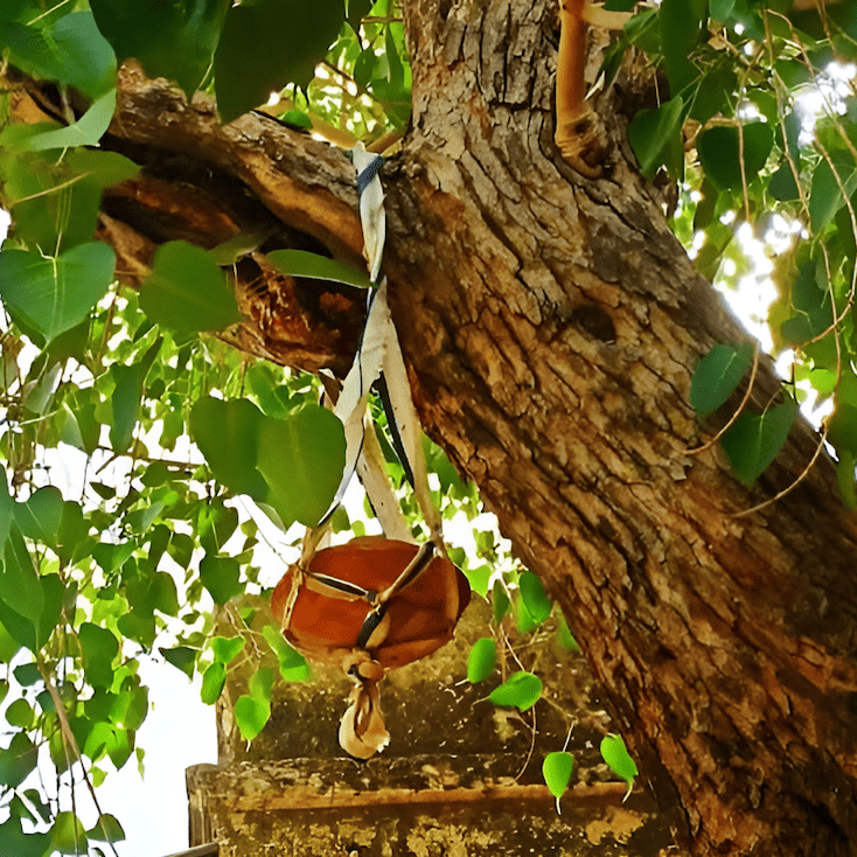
> What's the front-to-back distance from the spot at pixel x=772, y=620 to the hanging fabric ribbon at x=389, y=569, relative to the camera, in m?
0.30
> How far from the camera would you say the spot at pixel x=418, y=620 is, in m?
1.74
> Check whether the distance from the camera to the spot at pixel x=256, y=174 is below 3 m. True or false?
True
> Now find how far the hanging fabric ribbon at x=389, y=569 is from the spot at pixel x=256, y=174. Give it in m.
0.57
